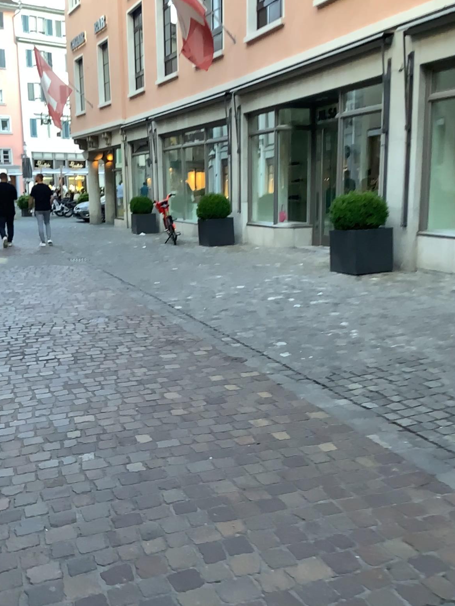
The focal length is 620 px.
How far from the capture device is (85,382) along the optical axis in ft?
13.2

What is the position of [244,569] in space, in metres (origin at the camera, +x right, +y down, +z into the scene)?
(0.05, 0.85, 2.01)

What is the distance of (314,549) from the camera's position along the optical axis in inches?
83.7

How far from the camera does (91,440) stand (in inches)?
121

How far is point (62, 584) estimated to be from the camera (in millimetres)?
1944

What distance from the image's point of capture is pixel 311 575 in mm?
1978

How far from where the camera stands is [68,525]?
228cm

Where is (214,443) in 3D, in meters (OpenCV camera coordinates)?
(-0.06, 0.69, 3.05)

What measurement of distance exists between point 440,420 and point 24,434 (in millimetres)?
2169

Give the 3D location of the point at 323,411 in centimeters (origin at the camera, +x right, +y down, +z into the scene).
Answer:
(53, 61, 351)

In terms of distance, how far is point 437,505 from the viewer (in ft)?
8.02

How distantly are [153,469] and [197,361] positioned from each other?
1.78 metres

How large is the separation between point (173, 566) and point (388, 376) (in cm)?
243

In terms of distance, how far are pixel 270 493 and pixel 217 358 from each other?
209cm

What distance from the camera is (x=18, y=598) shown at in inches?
74.1

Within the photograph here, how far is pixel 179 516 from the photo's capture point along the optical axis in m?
2.35
